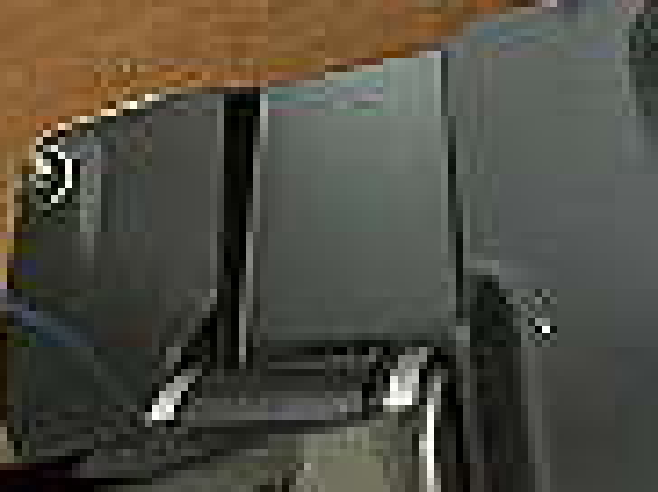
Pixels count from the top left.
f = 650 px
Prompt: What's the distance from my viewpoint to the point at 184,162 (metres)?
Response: about 0.561 metres

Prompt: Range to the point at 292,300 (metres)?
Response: about 0.514 metres

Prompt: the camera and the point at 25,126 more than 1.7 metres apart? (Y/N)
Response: N

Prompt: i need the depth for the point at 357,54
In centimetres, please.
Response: about 74.5 centimetres

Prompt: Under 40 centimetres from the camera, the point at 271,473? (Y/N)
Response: Y

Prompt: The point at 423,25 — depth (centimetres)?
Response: about 72.7 centimetres

